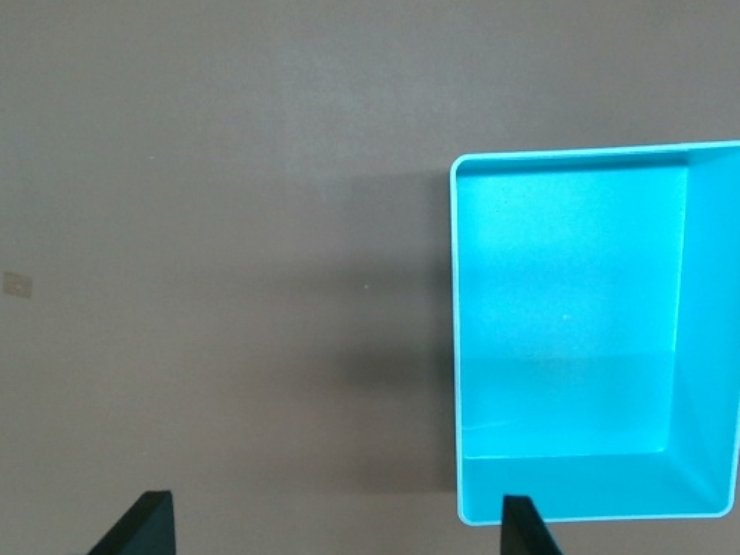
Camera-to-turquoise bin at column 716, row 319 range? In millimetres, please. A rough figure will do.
~478 millimetres
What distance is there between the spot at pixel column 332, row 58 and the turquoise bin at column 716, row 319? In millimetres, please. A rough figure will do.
~412 millimetres
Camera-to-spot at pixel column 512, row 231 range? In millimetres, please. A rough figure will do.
~535 millimetres
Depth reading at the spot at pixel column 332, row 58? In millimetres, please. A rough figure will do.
~515 millimetres
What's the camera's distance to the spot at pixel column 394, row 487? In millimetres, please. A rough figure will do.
~587 millimetres
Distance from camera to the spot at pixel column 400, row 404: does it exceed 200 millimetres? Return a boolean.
true
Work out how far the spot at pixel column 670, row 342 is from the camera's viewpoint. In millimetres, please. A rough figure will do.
~546 millimetres
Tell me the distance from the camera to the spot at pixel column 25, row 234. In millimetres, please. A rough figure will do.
~557 millimetres
